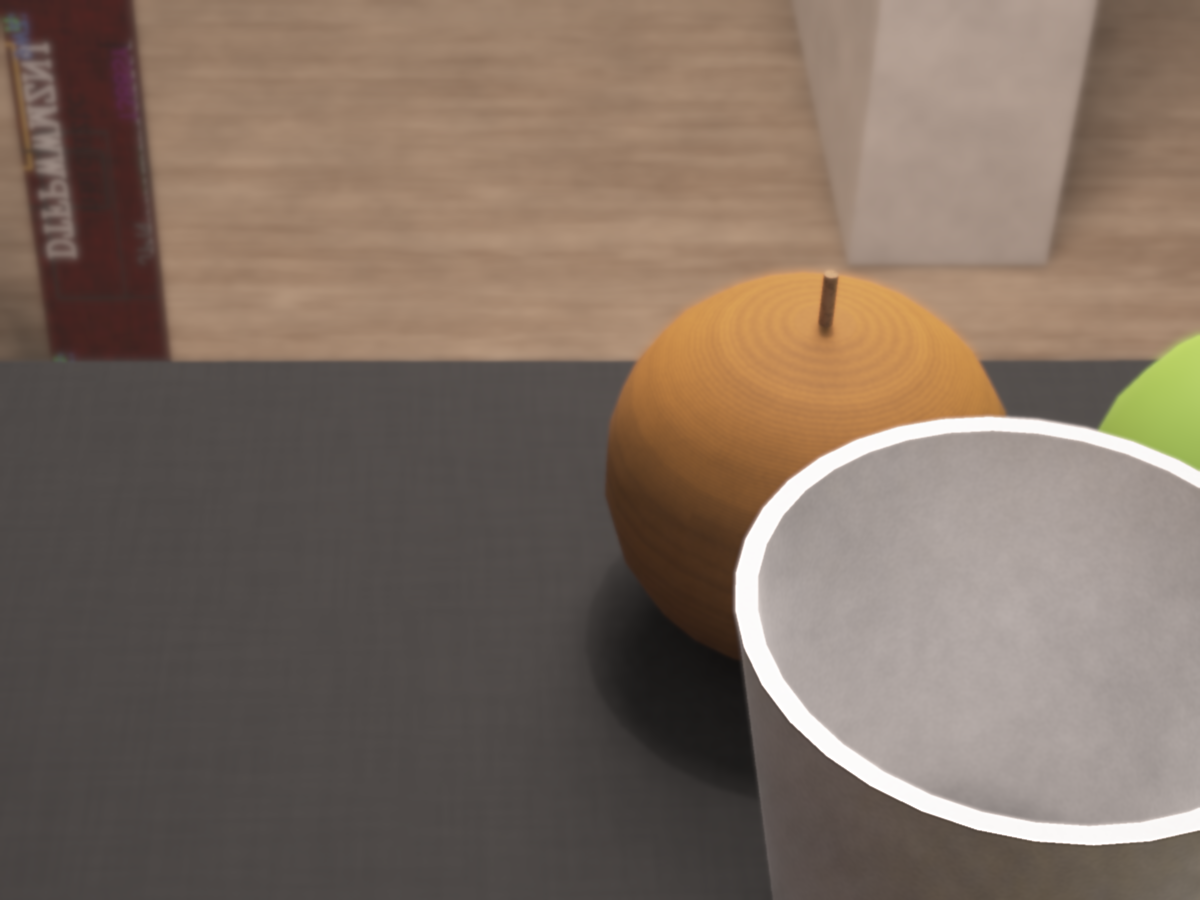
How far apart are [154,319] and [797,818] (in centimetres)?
134.1

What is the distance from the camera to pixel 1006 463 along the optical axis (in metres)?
0.36

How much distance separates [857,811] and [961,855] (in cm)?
1.5

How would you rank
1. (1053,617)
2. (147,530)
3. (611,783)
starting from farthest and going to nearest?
1. (147,530)
2. (611,783)
3. (1053,617)

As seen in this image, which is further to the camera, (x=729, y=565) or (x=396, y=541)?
(x=396, y=541)

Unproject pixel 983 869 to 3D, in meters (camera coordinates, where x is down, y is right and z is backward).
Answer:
(0.054, 0.049, -0.305)

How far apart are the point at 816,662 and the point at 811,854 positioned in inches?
1.70

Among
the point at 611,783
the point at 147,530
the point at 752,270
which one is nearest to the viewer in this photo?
the point at 611,783

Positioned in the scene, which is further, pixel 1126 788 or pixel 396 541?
pixel 396 541

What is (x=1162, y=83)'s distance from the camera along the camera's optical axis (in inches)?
82.72

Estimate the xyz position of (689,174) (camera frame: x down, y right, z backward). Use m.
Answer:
(-0.229, 0.074, -1.965)

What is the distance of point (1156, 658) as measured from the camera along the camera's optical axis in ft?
1.20

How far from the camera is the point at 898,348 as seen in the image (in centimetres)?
39.4

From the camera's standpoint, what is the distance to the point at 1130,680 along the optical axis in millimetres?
371

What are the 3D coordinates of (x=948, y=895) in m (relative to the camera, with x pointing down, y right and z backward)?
(0.059, 0.046, -0.313)

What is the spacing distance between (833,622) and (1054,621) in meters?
0.04

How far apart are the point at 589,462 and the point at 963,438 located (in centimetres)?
12.3

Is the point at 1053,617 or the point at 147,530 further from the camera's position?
the point at 147,530

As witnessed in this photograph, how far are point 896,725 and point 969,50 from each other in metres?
1.42

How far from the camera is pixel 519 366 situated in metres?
0.49

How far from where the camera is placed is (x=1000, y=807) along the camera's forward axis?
39.5 centimetres

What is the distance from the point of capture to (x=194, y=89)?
2038mm

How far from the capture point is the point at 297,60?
208.0 centimetres
